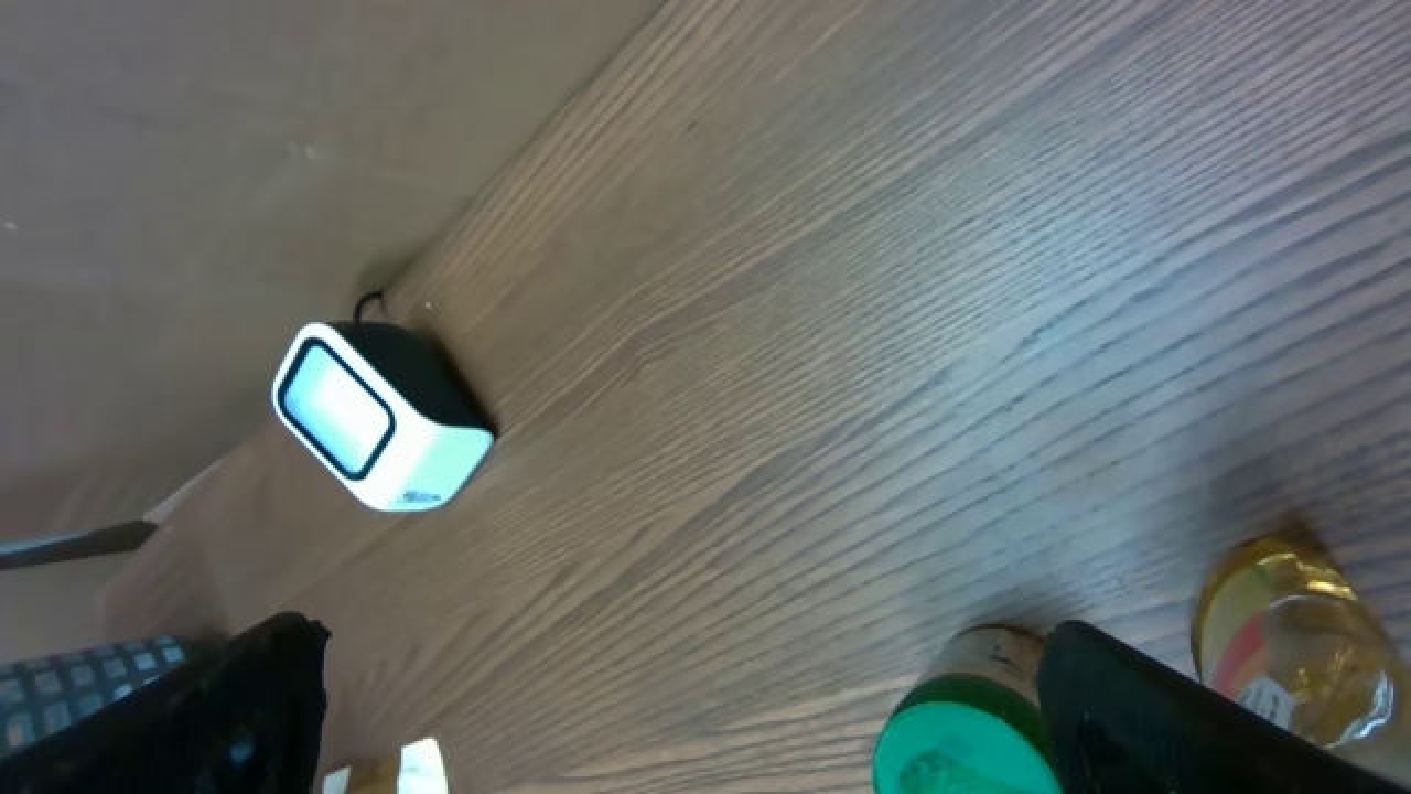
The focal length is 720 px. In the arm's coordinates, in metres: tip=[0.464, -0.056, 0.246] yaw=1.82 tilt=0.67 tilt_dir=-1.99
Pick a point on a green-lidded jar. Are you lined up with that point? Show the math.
Green-lidded jar: at (953, 748)
Where the gripper would land if it went straight down: (1009, 457)
Error right in the picture ≈ -0.004 m
Error up in the picture ≈ -0.092 m
Picture right, in the arm's axes = (cos(yaw), sin(yaw)) = (cos(1.82), sin(1.82)) = (-0.247, 0.969)
Picture up, in the arm's axes = (-sin(yaw), cos(yaw)) = (-0.969, -0.247)
Move = error right * picture right + error up * picture up = -0.004 * (-0.247, 0.969) + (-0.092) * (-0.969, -0.247) = (0.090, 0.019) m
New position = tip + move = (0.464, -0.056) + (0.090, 0.019) = (0.554, -0.037) m
Distance to move = sqrt(0.090^2 + 0.019^2) = 0.092 m
Lined up (within 0.02 m)? 0.092 >= 0.02, so no
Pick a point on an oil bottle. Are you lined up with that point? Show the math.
Oil bottle: at (1288, 629)
Where the gripper would land if it went straight down: (1009, 457)
Error right in the picture ≈ 0.086 m
Error up in the picture ≈ -0.037 m
Picture right, in the arm's axes = (cos(yaw), sin(yaw)) = (cos(1.82), sin(1.82)) = (-0.247, 0.969)
Picture up, in the arm's axes = (-sin(yaw), cos(yaw)) = (-0.969, -0.247)
Move = error right * picture right + error up * picture up = 0.086 * (-0.247, 0.969) + (-0.037) * (-0.969, -0.247) = (0.015, 0.092) m
New position = tip + move = (0.464, -0.056) + (0.015, 0.092) = (0.479, 0.036) m
Distance to move = sqrt(0.015^2 + 0.092^2) = 0.093 m
Lined up (within 0.02 m)? 0.093 >= 0.02, so no
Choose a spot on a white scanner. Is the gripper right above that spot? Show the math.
White scanner: at (378, 420)
Where the gripper would land if it went straight down: (1009, 457)
Error right in the picture ≈ -0.358 m
Error up in the picture ≈ 0.005 m
Picture right, in the arm's axes = (cos(yaw), sin(yaw)) = (cos(1.82), sin(1.82)) = (-0.247, 0.969)
Picture up, in the arm's axes = (-sin(yaw), cos(yaw)) = (-0.969, -0.247)
Move = error right * picture right + error up * picture up = -0.358 * (-0.247, 0.969) + 0.005 * (-0.969, -0.247) = (0.084, -0.348) m
New position = tip + move = (0.464, -0.056) + (0.084, -0.348) = (0.548, -0.404) m
Distance to move = sqrt(0.084^2 + (-0.348)^2) = 0.358 m
Lined up (within 0.02 m)? 0.358 >= 0.02, so no
